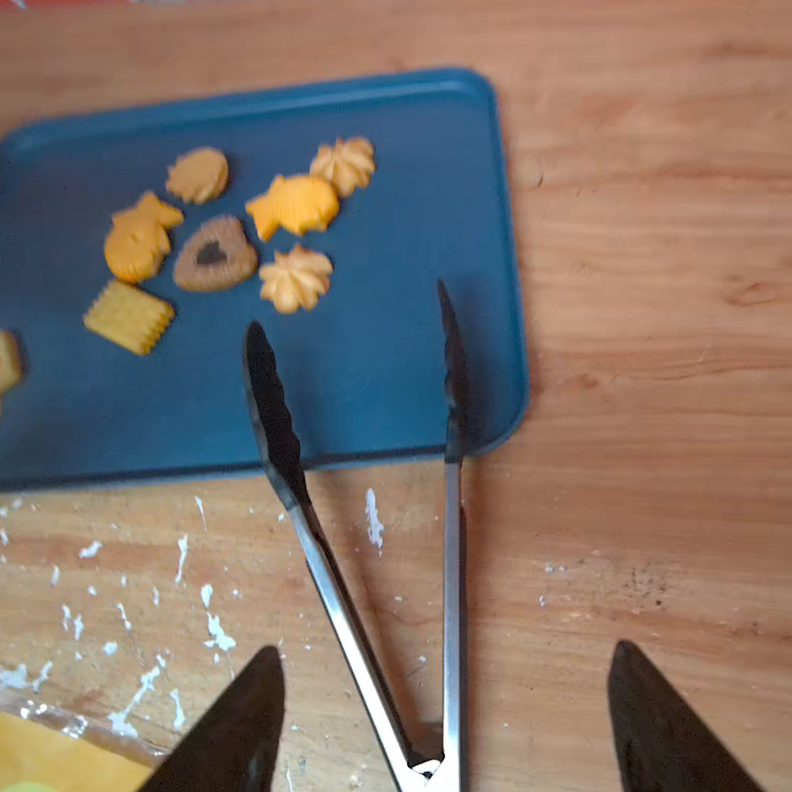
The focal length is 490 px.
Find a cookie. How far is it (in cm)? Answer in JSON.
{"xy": [218, 259], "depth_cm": 30.8}
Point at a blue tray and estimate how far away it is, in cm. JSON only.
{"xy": [110, 415], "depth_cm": 28.7}
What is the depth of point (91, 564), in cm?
26.1
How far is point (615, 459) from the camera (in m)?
0.257
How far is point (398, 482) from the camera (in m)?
0.263
